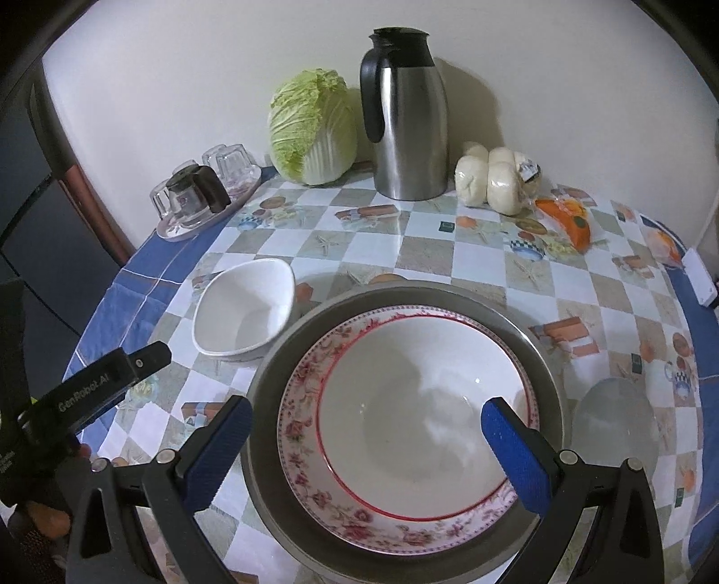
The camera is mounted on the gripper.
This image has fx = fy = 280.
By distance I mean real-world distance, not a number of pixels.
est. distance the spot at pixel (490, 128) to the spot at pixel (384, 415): 0.495 m
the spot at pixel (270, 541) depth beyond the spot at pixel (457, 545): 0.053 m
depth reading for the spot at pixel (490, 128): 0.372 m
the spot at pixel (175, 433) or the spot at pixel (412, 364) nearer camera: The spot at pixel (412, 364)
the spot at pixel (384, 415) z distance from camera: 0.193 m
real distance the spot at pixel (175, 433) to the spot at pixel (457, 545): 0.287 m
